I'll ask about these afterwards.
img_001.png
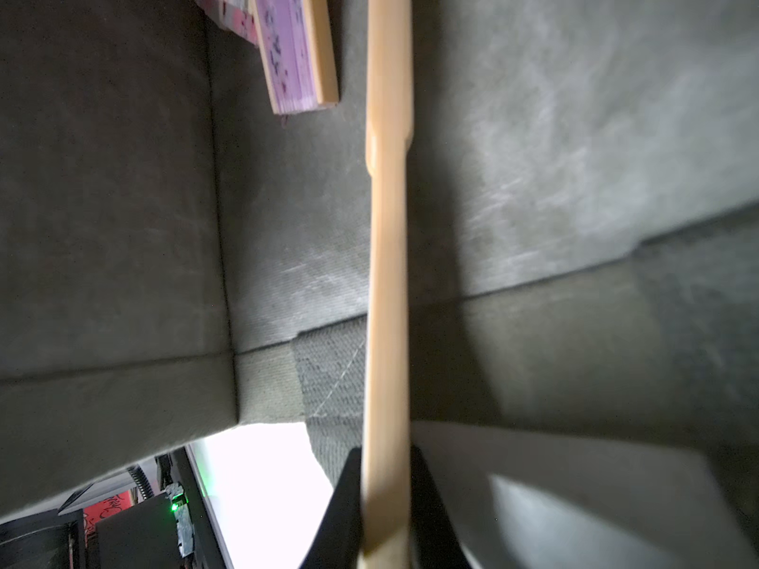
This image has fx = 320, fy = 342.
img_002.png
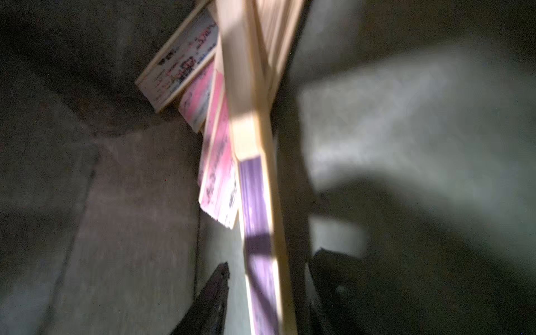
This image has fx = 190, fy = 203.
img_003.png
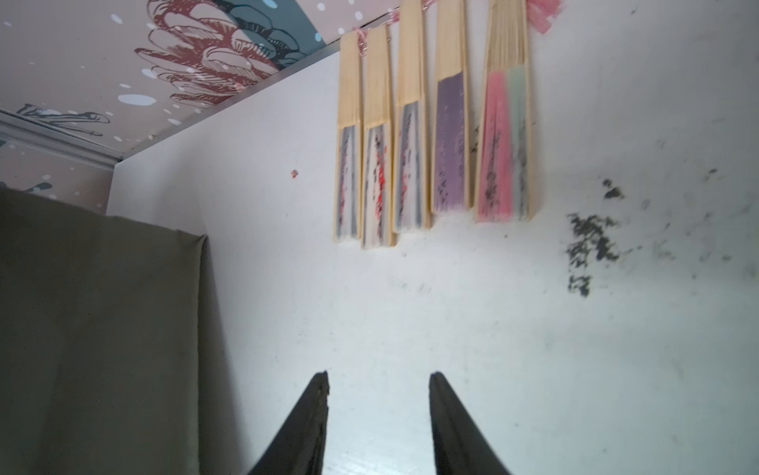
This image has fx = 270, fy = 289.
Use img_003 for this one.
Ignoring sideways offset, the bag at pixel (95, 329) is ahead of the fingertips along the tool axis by 11.2cm.
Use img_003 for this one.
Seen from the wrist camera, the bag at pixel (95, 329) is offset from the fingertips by 25.2cm to the left.
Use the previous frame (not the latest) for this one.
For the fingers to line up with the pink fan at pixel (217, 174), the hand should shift 4.0cm to the left.
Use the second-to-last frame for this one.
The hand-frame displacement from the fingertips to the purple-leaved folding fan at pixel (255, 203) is 0.6cm to the left, 2.9cm up and 1.5cm forward.
